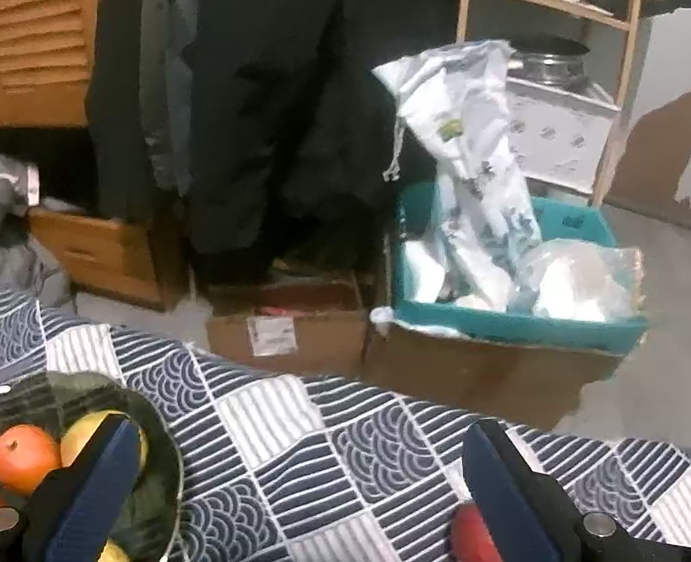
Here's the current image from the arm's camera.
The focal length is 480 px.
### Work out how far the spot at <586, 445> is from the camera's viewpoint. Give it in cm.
37.5 cm

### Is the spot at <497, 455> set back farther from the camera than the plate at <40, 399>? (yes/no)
no

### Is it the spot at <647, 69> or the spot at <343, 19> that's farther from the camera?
the spot at <647, 69>

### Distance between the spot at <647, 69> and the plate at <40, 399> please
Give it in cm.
177.6 cm

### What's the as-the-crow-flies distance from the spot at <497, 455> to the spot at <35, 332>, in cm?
49.5 cm

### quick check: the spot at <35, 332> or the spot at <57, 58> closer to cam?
the spot at <35, 332>

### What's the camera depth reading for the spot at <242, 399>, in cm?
39.1 cm

